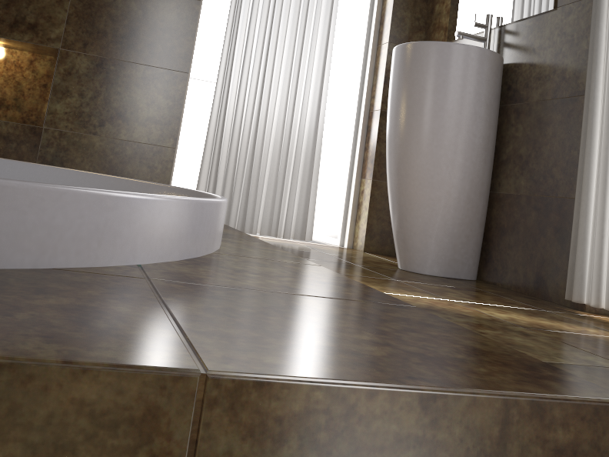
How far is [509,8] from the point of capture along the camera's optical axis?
2.72m

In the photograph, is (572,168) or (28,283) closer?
(28,283)

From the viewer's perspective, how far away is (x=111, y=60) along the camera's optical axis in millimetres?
2910

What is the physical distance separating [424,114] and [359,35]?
3.99 ft

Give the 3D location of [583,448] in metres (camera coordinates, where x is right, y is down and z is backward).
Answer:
(0.20, 0.15, -0.54)

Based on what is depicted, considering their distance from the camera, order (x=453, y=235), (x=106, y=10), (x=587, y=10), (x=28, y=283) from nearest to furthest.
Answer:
1. (x=28, y=283)
2. (x=587, y=10)
3. (x=453, y=235)
4. (x=106, y=10)

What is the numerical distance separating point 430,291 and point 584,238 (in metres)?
0.53

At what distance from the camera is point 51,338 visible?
45cm

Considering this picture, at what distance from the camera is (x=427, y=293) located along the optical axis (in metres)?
2.12

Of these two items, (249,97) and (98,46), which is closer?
(98,46)

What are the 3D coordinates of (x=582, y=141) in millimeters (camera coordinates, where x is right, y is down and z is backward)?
(922, -291, -2239)

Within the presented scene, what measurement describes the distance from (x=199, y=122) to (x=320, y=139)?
8.21 feet

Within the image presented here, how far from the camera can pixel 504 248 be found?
8.81 feet

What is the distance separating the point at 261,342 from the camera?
0.54 meters

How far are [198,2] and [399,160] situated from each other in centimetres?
123

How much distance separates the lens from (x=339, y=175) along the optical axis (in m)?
3.67

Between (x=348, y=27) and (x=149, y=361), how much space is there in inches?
138

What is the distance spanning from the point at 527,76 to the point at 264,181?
128 cm

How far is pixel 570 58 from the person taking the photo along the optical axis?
2.38 m

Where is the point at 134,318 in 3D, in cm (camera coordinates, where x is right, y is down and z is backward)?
(-14, 7, -55)

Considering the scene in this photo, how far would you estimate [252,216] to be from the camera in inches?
124

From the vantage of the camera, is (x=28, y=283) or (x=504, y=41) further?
(x=504, y=41)

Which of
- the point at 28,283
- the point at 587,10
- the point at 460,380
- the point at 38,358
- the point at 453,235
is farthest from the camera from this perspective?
the point at 453,235
